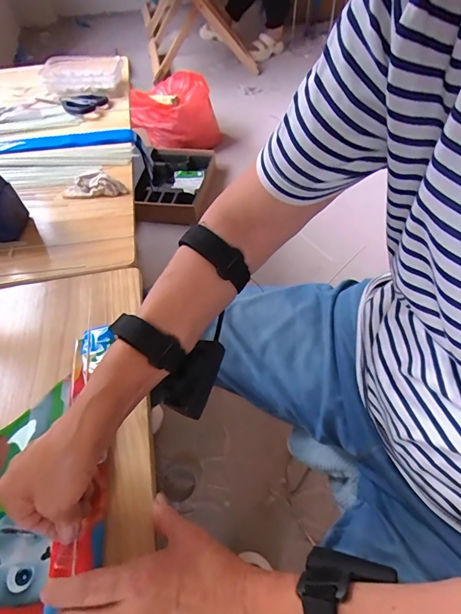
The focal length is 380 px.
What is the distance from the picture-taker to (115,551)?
352 millimetres

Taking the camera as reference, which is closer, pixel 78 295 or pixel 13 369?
pixel 13 369

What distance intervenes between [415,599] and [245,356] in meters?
0.284

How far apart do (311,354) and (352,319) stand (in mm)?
66

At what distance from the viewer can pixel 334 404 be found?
0.421 metres

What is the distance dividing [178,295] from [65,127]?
2.189 feet

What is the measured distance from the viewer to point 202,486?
0.845 meters

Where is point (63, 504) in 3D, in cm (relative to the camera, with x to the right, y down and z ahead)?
(-12.6, 14.9, 28.7)

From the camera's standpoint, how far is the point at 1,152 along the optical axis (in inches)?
28.96

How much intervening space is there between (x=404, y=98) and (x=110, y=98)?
2.635ft

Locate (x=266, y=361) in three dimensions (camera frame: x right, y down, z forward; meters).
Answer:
(0.045, 0.067, 0.471)

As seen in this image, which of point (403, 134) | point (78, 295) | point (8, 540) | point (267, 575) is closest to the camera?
point (403, 134)

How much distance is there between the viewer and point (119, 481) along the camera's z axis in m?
0.378

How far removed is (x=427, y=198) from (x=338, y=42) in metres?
0.110

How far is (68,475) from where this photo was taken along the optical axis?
11.23 inches

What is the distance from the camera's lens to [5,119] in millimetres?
797

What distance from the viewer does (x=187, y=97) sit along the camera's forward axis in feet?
4.591

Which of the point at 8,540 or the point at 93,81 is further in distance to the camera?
the point at 93,81

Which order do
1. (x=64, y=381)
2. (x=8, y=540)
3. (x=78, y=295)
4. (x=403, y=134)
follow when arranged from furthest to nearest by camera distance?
(x=78, y=295), (x=64, y=381), (x=8, y=540), (x=403, y=134)

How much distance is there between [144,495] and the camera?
380 mm

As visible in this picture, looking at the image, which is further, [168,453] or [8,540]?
[168,453]

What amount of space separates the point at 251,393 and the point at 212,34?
8.011 feet

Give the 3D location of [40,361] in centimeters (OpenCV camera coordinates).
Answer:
(-23.4, 6.7, 46.8)
